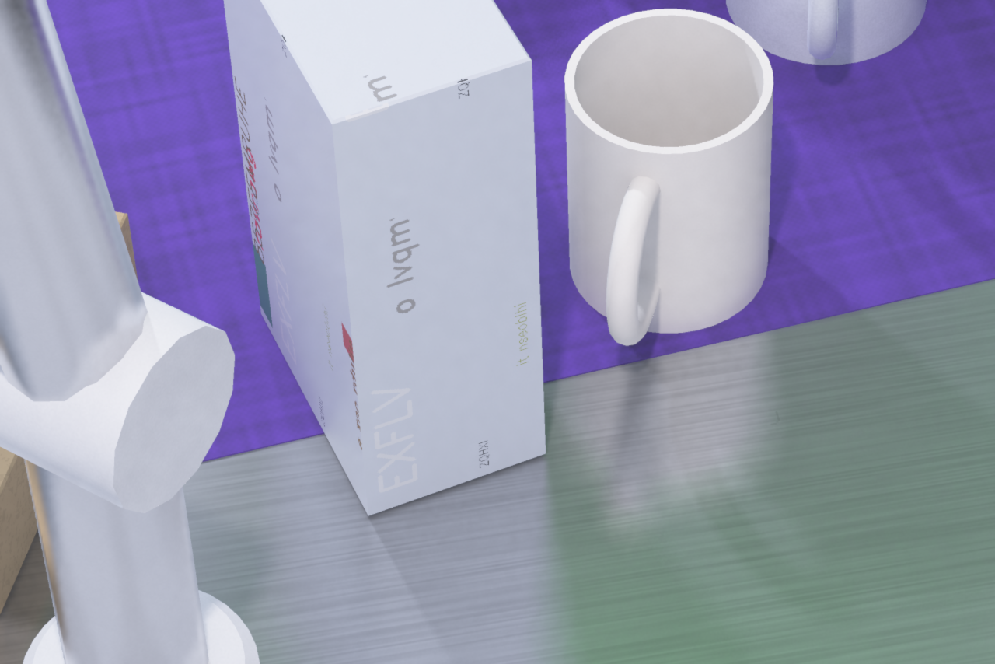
The mug @ (668, 203) sits 116 centimeters from the camera.
In this image, the depth of the surface at (367, 534) is roughly 115 centimeters.
From where the picture was taken, the box @ (396, 230) is about 107 centimeters away.
Of the surface at (537, 127) and the surface at (64, 646), the shallower in depth is the surface at (64, 646).
As far as I can tell, the surface at (402, 101) is 103 centimeters from the camera.
